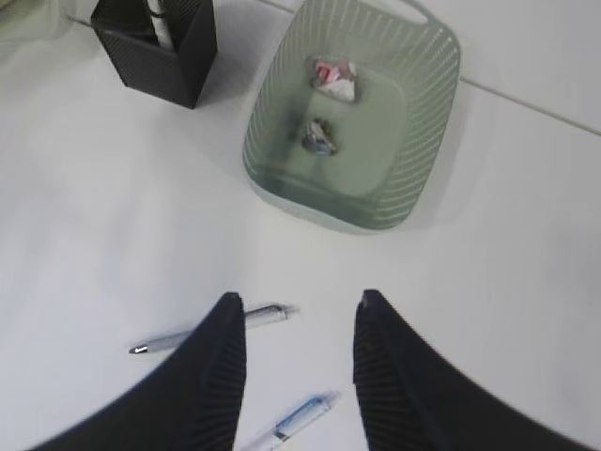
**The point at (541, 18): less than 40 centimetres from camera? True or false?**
False

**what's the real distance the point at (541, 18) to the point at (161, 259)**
Straight line: 49.0 centimetres.

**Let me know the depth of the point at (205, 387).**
It's roughly 7.5 centimetres from the lens.

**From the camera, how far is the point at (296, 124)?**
46.3 centimetres or so.

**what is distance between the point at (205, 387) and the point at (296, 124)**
Roughly 40.4 centimetres.

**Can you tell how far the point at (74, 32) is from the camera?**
Approximately 46.4 centimetres.

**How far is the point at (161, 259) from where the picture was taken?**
It's 42.4 centimetres away.

